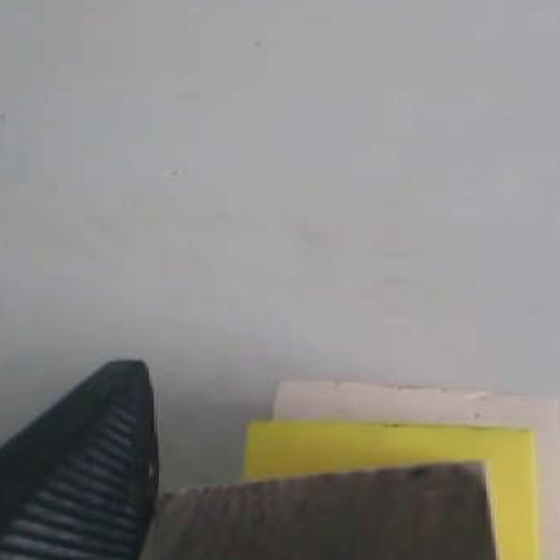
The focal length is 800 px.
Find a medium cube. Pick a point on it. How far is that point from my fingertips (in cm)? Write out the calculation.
Where the fingertips would meet: pixel (379, 417), depth ≈ 12.0 cm
Medium cube: pixel (323, 542), depth ≈ 11.3 cm
Forward = object depth - fingertip depth = 11.3 - 12.0 = -0.7 cm
Right of the fingertips ≈ -0.8 cm
Down from the fingertips ≈ 1.5 cm
Total distance = √(forward² + right² + down²) = √((-0.7)² + (-0.8)² + 1.5²) = 1.8 cm
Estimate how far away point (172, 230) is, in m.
0.342
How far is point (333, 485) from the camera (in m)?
0.116
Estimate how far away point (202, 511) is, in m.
0.117
